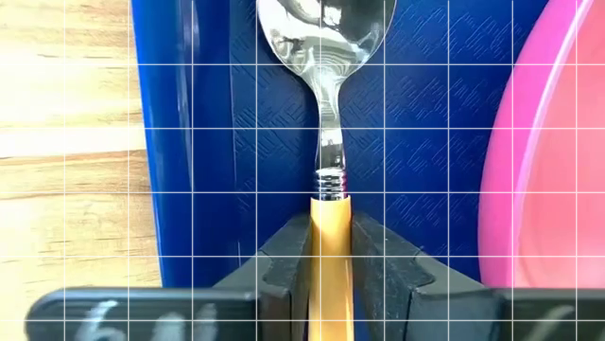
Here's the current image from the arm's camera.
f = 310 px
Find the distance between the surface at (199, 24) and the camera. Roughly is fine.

8 centimetres

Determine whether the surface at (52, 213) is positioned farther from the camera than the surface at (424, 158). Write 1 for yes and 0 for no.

0

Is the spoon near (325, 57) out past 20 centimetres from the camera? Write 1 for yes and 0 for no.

0

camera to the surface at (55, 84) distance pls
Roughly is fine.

8 centimetres

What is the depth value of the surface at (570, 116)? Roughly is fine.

12 centimetres

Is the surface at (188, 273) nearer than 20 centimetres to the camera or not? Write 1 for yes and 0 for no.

1

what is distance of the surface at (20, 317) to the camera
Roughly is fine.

9 centimetres

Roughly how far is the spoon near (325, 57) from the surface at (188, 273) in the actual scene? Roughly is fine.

8 centimetres

